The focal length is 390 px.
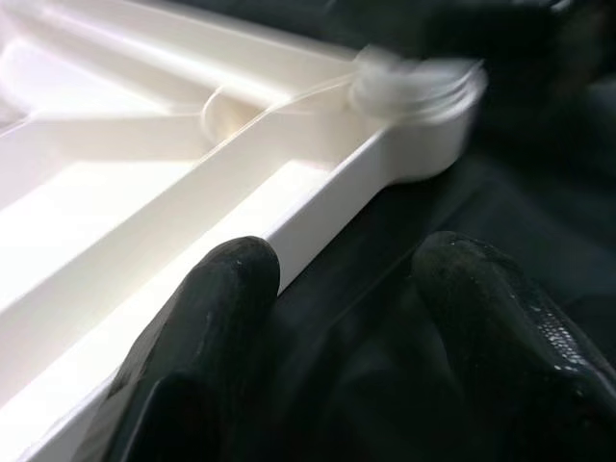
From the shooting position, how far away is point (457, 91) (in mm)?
147

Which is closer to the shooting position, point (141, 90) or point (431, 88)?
point (431, 88)

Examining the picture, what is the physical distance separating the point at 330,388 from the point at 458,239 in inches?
2.54

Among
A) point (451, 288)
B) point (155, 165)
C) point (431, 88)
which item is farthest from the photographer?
point (155, 165)

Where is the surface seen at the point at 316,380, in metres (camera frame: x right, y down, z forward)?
(0.002, 0.047, 0.123)

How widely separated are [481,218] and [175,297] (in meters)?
0.13

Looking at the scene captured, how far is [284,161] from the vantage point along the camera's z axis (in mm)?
186

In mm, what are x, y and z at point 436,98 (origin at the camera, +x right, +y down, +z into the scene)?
(48, -50, 148)

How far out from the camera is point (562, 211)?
15.2 centimetres

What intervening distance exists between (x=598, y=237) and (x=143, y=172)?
0.669ft

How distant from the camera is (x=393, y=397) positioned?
11.4 cm

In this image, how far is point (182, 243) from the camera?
161mm

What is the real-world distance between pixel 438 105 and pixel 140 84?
19.5 centimetres

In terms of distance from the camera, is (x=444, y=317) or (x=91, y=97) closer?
(x=444, y=317)

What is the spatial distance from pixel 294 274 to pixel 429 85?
0.09m

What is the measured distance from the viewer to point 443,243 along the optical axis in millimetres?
86

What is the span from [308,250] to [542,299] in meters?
0.09

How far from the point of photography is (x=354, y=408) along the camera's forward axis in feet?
0.38

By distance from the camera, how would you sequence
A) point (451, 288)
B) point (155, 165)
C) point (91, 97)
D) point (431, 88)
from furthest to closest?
point (91, 97) > point (155, 165) > point (431, 88) > point (451, 288)

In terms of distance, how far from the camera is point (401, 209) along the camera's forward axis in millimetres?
163

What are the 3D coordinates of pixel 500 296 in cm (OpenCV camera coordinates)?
(3.2, 1.1, 6.6)

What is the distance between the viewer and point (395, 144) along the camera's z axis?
16.0 cm
